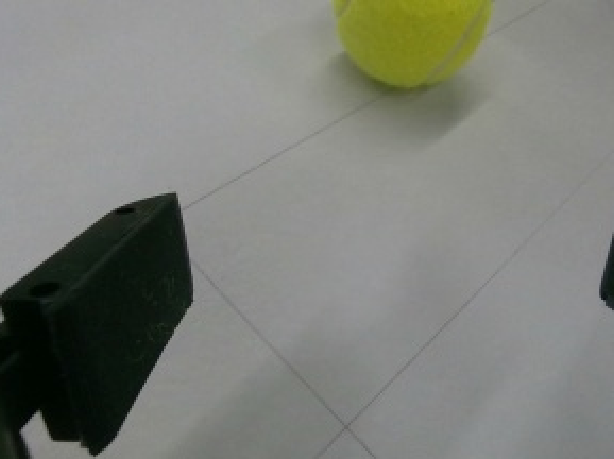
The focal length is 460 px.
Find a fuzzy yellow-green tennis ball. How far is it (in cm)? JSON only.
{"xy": [408, 39], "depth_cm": 17.4}
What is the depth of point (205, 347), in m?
0.13
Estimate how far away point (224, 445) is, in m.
0.12
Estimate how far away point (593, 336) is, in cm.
15.5
